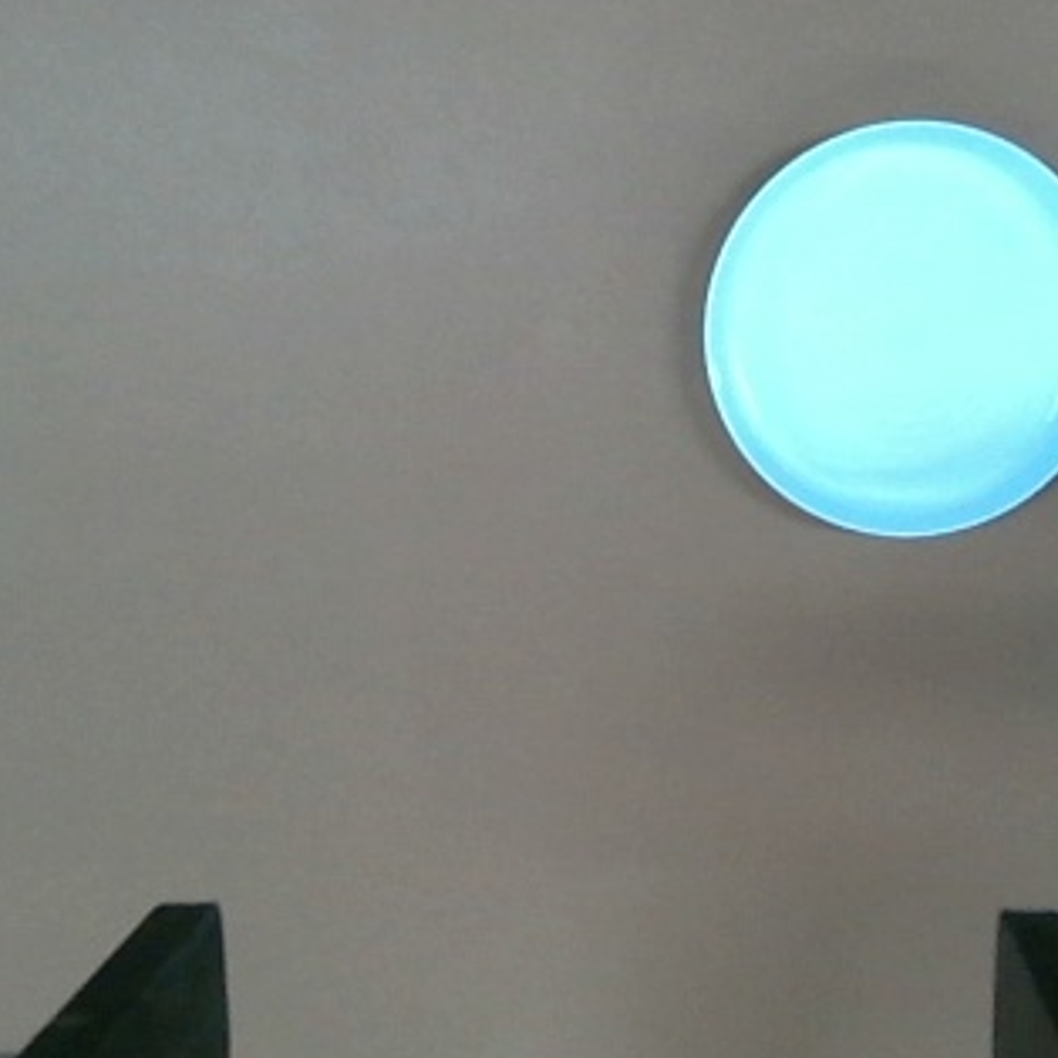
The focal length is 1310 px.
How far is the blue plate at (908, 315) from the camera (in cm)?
58.5
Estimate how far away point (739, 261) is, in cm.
58.7
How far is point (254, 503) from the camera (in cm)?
61.6
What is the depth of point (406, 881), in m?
0.647
